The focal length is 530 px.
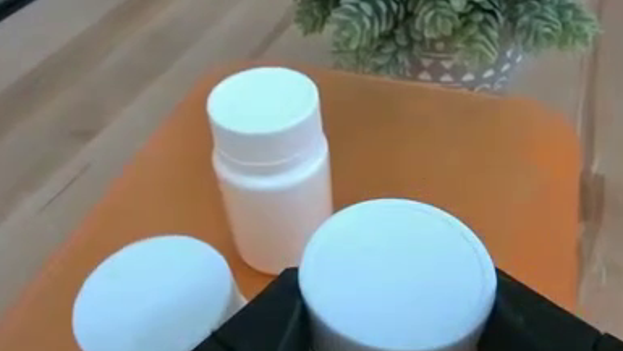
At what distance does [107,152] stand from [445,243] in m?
0.21

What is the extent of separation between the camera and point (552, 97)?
0.28 m

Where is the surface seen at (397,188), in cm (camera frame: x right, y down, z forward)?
(3.2, 0.5, 19.4)

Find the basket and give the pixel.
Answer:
(534, 227)

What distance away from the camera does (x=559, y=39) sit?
0.677 ft

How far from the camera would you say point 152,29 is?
1.171ft

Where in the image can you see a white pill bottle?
[395,343]

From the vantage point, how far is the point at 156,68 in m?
0.32

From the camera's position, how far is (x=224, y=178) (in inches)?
7.01

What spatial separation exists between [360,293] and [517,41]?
157 mm

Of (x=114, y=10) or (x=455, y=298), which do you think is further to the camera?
(x=114, y=10)

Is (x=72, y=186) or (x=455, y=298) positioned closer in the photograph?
(x=455, y=298)

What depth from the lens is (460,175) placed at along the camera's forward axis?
0.18m

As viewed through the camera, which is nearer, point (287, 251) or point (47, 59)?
point (287, 251)

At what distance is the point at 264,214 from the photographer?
0.18m

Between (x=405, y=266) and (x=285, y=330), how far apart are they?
28mm

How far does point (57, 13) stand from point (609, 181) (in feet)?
1.18

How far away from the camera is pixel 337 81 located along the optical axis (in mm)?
187

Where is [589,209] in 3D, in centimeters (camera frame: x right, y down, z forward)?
(12.2, 1.5, 22.1)
